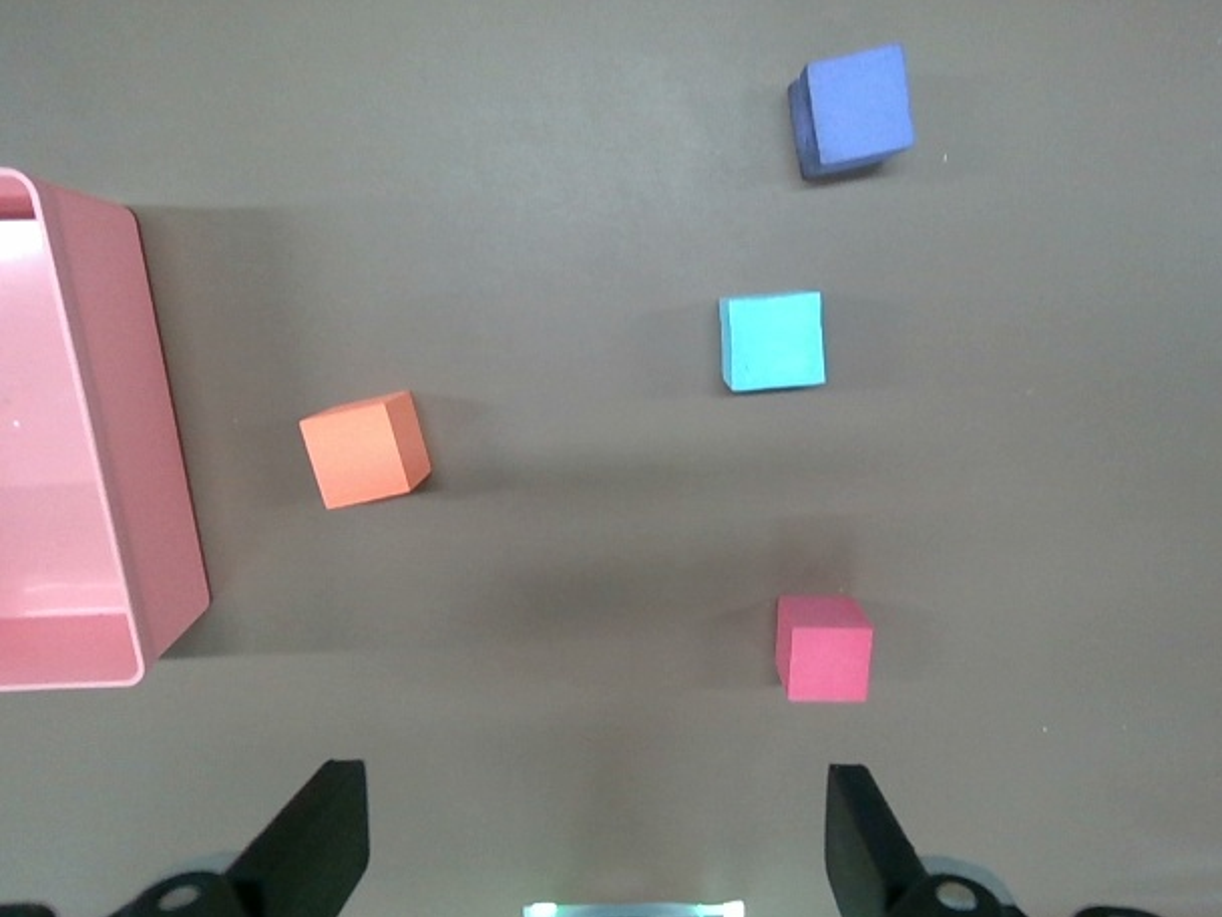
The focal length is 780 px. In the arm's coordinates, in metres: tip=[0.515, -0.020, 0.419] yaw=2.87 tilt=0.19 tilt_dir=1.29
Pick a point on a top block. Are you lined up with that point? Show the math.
Top block: pixel (851, 101)
Going straight down, the gripper lands at: (634, 412)
Offset right in the picture ≈ 0.137 m
Offset up in the picture ≈ 0.198 m
Picture right, in the arm's axes = (cos(yaw), sin(yaw)) = (cos(2.87), sin(2.87)) = (-0.963, 0.268)
Picture up, in the arm's axes = (-sin(yaw), cos(yaw)) = (-0.268, -0.963)
Move = offset right × picture right + offset up × picture up = 0.137 × (-0.963, 0.268) + 0.198 × (-0.268, -0.963) = (-0.185, -0.154) m
New position = tip + move = (0.515, -0.020) + (-0.185, -0.154) = (0.330, -0.174) m
Length of the move = √((-0.185)² + (-0.154)²) = 0.241 m
Lined up (within 0.02 m)? 0.241 ≥ 0.02, so no
